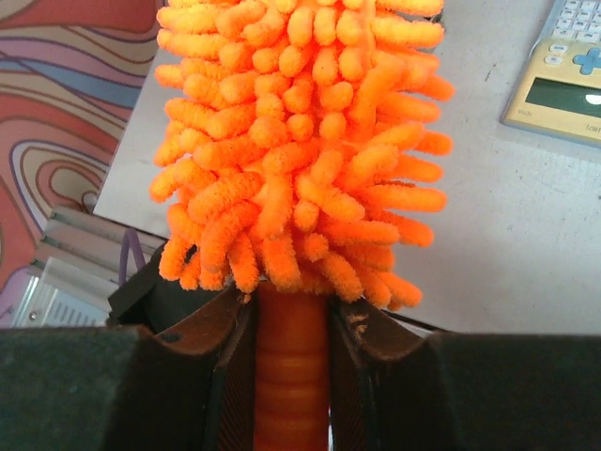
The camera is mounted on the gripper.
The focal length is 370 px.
the surface at (x=336, y=281) z distance from camera: 10.5 cm
the surface at (x=194, y=319) camera depth: 8.9 cm
camera depth of the surface at (x=255, y=380): 10.7 cm
distance from the surface at (x=54, y=285) to the surface at (x=336, y=281): 43.2 cm
depth to the surface at (x=499, y=269): 27.7 cm
depth reading for the surface at (x=541, y=195): 27.9 cm
